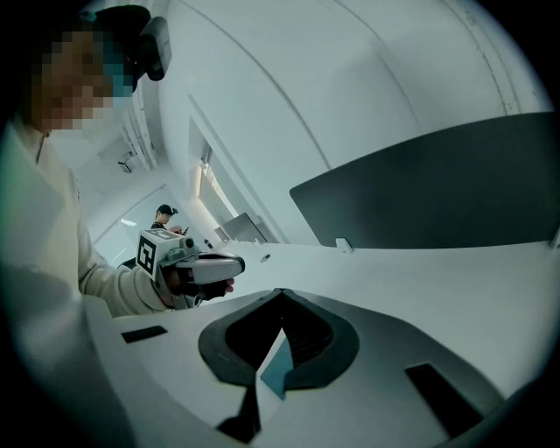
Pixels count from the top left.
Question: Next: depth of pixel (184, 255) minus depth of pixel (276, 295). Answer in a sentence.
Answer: Behind pixel (276, 295), at a greater camera distance, sits pixel (184, 255), by 0.099m.

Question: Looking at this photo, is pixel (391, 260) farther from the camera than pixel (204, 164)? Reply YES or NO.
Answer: NO.

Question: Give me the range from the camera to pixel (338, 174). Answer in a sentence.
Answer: From the viewpoint of this photo, pixel (338, 174) is 0.270m away.

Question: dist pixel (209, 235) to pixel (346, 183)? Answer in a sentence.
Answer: The estimated distance from pixel (346, 183) to pixel (209, 235) is 2.722m.

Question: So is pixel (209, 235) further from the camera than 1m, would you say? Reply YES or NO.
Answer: YES.

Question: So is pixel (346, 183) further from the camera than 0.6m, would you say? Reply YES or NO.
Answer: NO.

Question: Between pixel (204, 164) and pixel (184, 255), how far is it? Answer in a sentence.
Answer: A string stretched from pixel (184, 255) to pixel (204, 164) would measure 1.544m.

